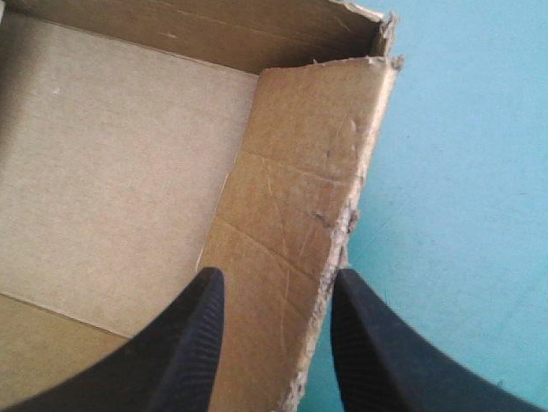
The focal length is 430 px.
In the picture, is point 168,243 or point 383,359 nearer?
point 383,359

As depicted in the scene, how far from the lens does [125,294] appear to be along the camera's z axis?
265 mm

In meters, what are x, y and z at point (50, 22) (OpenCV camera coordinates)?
(-0.138, -0.113, 0.262)

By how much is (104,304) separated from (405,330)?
8.74 inches

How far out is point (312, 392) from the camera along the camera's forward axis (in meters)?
0.269

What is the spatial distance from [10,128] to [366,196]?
225 mm

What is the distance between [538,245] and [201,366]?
23.6cm

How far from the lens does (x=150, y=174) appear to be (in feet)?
0.860

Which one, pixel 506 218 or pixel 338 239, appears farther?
pixel 506 218

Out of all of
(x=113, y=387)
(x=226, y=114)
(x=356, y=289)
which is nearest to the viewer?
(x=113, y=387)

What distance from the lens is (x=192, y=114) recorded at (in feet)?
0.849

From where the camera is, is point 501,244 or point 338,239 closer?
point 338,239

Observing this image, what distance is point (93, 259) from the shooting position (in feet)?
0.871

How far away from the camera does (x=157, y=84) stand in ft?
0.852

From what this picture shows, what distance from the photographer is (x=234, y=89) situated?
0.256 m

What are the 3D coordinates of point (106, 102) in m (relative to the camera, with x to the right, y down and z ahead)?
(-0.104, -0.064, 0.263)

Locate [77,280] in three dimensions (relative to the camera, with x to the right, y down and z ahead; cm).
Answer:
(-12.0, 4.5, 26.6)

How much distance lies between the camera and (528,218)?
257 mm

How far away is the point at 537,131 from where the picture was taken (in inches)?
10.07

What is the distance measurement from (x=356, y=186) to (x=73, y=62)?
217mm

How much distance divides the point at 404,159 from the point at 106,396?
0.766 feet

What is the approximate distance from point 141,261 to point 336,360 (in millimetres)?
178

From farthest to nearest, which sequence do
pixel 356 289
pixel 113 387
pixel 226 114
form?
pixel 226 114
pixel 356 289
pixel 113 387
